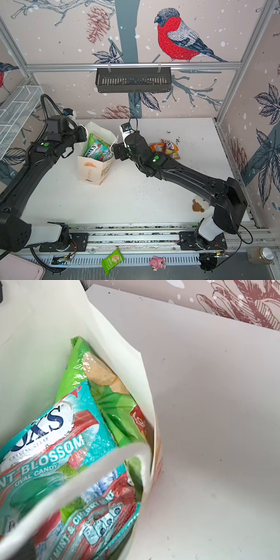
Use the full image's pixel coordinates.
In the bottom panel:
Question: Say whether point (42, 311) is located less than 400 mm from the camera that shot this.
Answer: yes

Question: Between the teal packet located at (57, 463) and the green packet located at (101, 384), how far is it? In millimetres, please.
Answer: Approximately 80 mm.

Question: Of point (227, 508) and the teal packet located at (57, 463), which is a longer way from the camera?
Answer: Point (227, 508).

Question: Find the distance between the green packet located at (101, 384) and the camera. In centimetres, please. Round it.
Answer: About 28 cm.

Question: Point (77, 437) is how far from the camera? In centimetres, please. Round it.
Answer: Close to 25 cm.

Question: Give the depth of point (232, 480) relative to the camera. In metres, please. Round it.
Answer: That's 0.38 m.

